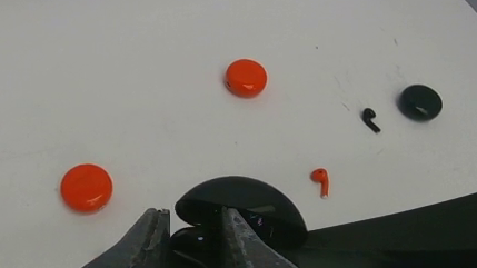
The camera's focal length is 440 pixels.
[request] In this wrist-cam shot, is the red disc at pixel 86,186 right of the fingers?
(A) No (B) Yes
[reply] (A)
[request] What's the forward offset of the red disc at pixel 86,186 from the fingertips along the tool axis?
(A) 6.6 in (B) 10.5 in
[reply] (A)
